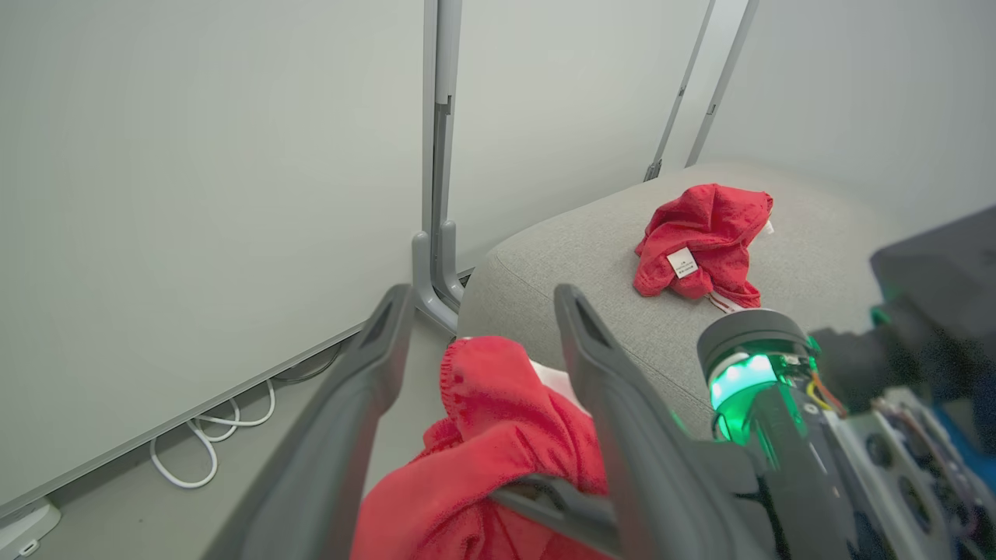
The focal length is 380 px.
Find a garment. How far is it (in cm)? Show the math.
Position in the image: (710, 222)
Edges: (696, 298), (709, 184)
Size in the image = sqrt((709 - 696)^2 + (298 - 184)^2) = 115 px
Actual size: about 13.3 cm
Depth = focal length * actual size / size in the image = 380 * 13.3 / 115 = 43.9 cm
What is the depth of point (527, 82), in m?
0.797
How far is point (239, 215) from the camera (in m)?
0.509
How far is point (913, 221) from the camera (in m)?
1.004
